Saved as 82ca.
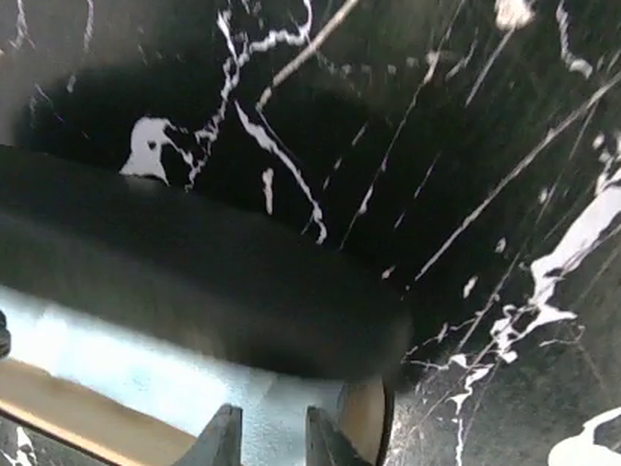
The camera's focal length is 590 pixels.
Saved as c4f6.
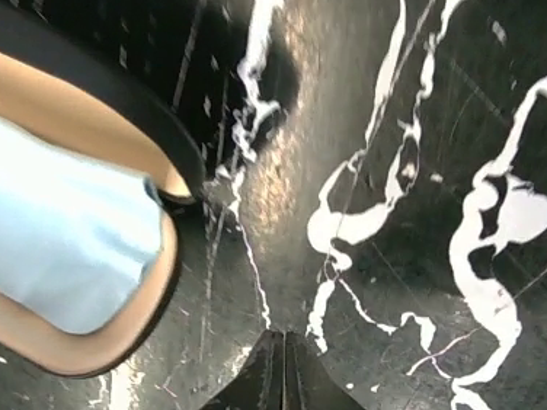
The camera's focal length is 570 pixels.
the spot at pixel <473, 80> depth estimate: 5.3 inches
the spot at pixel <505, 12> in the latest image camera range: 5.0 inches
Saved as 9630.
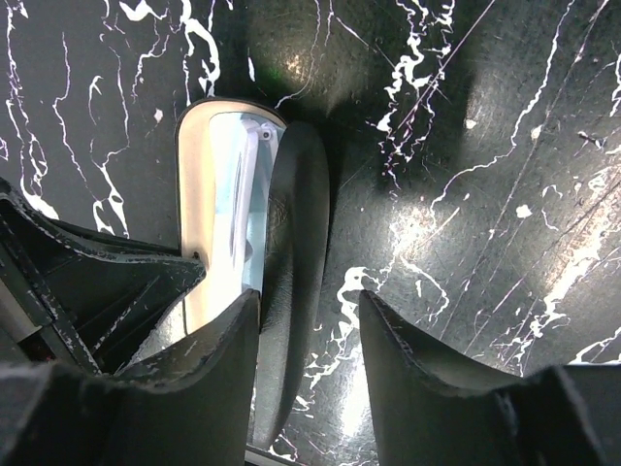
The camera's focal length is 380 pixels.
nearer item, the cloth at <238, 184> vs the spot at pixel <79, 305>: the spot at pixel <79, 305>
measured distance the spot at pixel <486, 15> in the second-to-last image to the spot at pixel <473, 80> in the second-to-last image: 0.6 inches
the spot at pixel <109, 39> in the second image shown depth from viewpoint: 6.8 inches
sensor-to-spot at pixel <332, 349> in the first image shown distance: 5.1 inches
